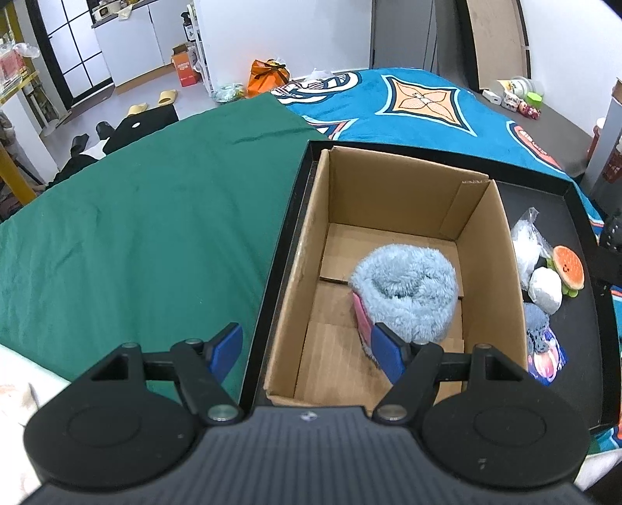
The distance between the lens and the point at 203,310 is 27 centimetres.
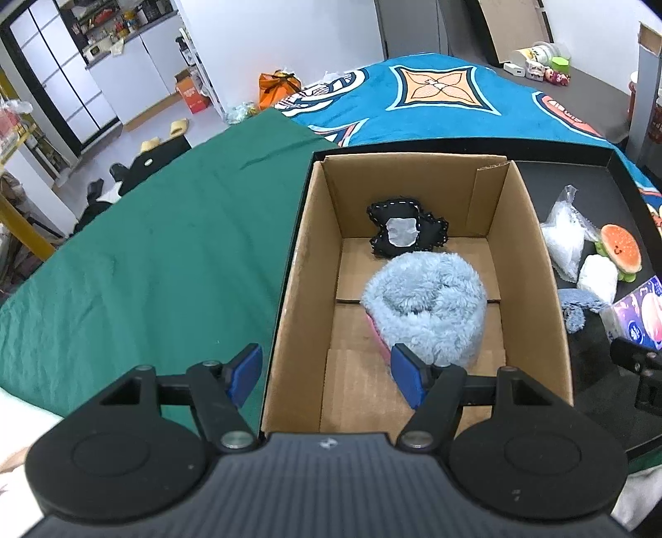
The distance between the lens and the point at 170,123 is 177 centimetres.
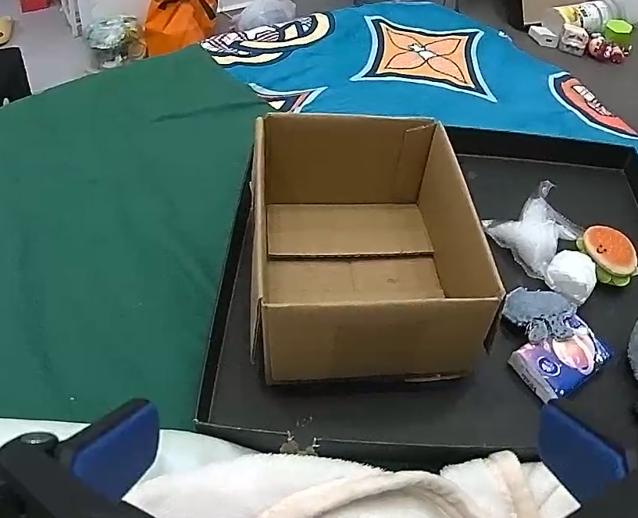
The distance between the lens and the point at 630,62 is 89 centimetres.
